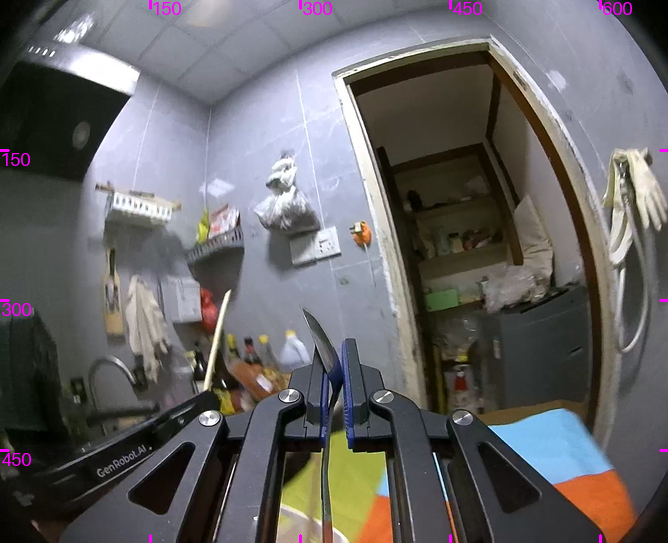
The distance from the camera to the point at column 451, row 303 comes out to one hundred sixty-seven centimetres.
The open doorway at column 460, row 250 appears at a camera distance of one hundred seventy-eight centimetres.
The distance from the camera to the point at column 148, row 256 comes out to seventy-seven centimetres.
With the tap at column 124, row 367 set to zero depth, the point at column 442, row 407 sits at one hundred five centimetres.
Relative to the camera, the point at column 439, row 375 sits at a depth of one hundred fifty-four centimetres.
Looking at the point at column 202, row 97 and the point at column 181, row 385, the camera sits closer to the point at column 181, row 385.
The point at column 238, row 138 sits one hundred two centimetres from the camera.
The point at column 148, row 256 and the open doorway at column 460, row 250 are one hundred ninety-five centimetres apart.
